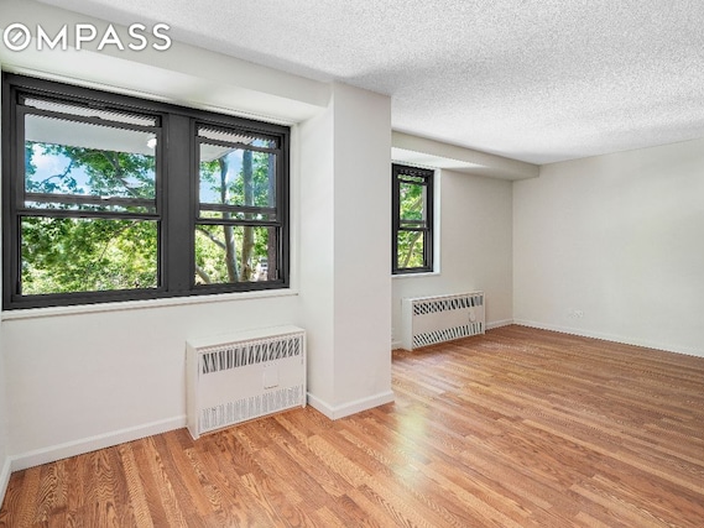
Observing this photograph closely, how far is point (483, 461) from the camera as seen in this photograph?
7.95ft

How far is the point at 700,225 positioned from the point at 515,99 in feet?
10.4

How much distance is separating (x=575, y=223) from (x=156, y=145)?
5594 millimetres

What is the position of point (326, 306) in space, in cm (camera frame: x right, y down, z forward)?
(-21, 34, 311)

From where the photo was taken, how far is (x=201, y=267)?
10.2 feet

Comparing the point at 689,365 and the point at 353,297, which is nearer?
the point at 353,297

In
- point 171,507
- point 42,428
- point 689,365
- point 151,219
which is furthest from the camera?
point 689,365

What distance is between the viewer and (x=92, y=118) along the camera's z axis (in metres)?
2.62

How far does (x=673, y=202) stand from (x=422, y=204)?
3.06m

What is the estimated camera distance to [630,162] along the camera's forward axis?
526 cm

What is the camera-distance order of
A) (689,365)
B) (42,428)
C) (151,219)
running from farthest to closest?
(689,365), (151,219), (42,428)

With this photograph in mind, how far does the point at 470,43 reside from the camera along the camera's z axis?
2491 mm

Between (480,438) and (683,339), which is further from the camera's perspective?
(683,339)

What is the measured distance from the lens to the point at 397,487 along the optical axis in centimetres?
216

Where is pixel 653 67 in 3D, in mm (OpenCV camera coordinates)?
(2154, -1405, 2827)

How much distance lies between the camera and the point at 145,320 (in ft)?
8.86

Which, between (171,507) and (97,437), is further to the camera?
(97,437)

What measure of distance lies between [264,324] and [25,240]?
5.58ft

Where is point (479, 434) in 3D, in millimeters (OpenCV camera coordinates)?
(899, 1207, 2774)

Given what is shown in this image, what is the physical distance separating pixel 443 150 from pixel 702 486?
3829mm

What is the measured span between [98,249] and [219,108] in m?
1.36

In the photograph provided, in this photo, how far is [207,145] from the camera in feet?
10.1

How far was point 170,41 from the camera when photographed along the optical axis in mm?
2332
